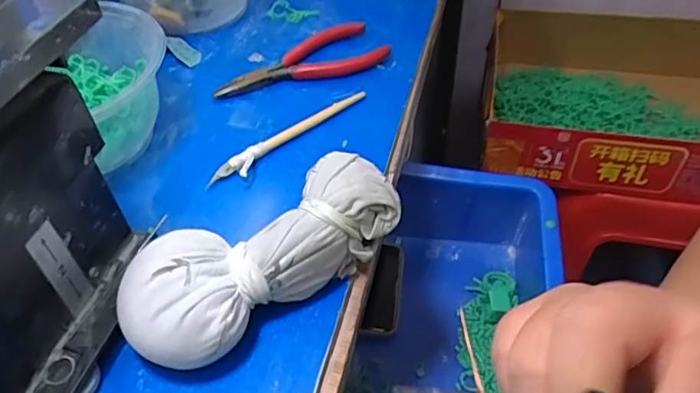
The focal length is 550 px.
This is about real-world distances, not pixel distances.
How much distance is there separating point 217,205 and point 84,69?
150mm

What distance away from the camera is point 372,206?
0.266 meters

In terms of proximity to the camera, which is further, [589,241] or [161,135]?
[589,241]

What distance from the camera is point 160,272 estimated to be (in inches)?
9.29

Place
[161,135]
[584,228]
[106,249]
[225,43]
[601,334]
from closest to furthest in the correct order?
[601,334]
[106,249]
[161,135]
[225,43]
[584,228]

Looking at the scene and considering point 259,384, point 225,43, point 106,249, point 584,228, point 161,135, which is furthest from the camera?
point 584,228

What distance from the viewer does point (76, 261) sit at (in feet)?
0.804

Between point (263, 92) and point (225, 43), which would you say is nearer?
point (263, 92)

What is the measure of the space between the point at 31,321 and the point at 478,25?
0.936m

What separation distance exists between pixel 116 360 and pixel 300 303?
87 millimetres

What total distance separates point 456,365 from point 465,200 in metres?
0.123

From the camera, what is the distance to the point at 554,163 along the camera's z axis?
26.05 inches

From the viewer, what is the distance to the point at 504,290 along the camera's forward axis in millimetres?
411

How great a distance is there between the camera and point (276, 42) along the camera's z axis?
0.424 metres

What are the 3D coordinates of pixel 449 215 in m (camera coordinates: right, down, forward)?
(0.079, 0.015, 0.443)

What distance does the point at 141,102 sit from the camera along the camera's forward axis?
0.341m

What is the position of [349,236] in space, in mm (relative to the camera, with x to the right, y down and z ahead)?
(0, 19, 264)

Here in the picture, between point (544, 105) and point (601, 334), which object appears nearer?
point (601, 334)

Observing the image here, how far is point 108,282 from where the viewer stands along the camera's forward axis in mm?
266

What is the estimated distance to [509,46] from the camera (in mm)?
837

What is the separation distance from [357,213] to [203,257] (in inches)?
2.85

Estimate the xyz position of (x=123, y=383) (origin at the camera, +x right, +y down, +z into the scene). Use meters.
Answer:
(-0.100, 0.083, 0.246)

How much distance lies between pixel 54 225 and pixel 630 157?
23.49 inches
